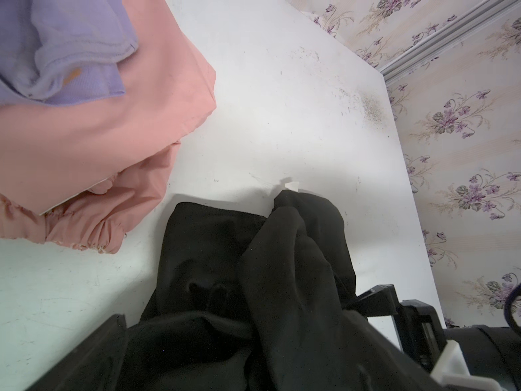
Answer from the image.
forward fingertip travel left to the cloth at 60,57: 0.088 m.
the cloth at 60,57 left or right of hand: Left.
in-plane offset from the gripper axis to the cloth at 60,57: Left 0.098 m, up 0.097 m.
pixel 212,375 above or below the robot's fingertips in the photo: Below.
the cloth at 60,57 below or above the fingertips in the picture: Above.
